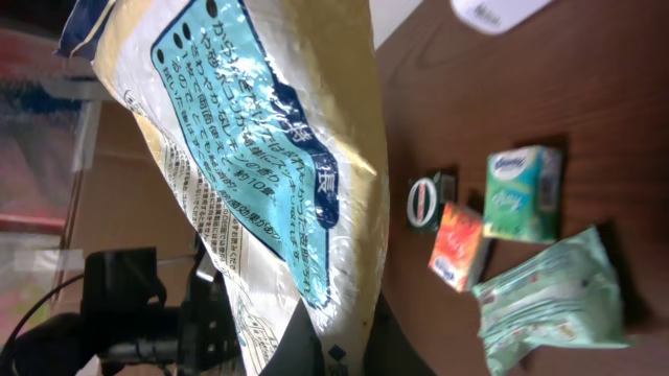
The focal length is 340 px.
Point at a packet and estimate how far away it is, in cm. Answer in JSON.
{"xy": [549, 303], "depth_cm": 21.8}
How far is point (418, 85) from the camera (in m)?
0.489
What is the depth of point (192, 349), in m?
0.318
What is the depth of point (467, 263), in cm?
30.9
